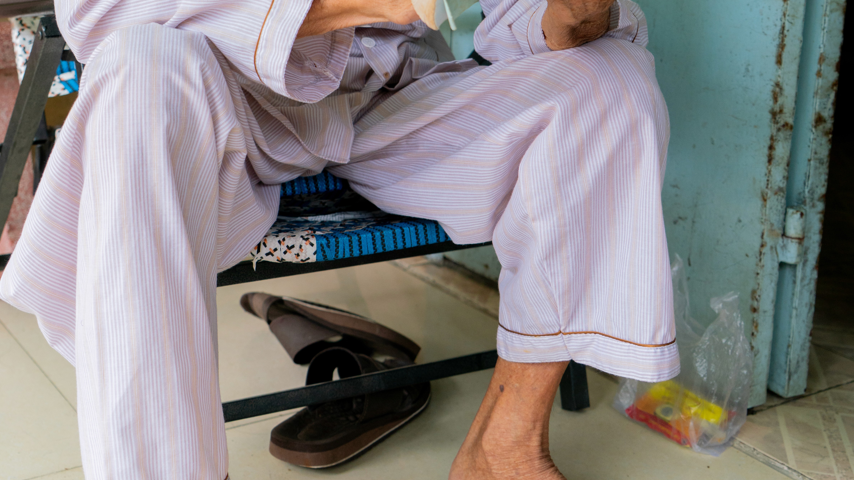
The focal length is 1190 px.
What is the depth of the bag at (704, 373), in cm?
138.9
